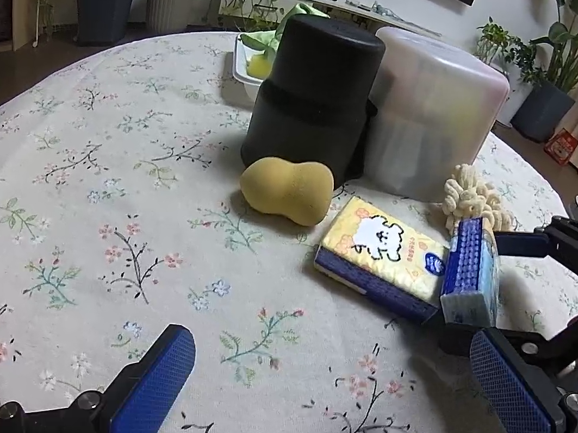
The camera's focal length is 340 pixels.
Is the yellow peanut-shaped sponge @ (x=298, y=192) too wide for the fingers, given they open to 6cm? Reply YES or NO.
NO
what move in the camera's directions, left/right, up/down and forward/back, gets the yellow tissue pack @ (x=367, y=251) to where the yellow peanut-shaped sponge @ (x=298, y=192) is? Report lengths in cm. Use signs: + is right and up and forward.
-3.9, 3.4, 1.3
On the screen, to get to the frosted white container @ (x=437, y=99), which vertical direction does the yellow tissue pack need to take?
up
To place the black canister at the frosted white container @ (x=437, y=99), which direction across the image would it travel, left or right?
right
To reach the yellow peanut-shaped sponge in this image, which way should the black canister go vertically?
down
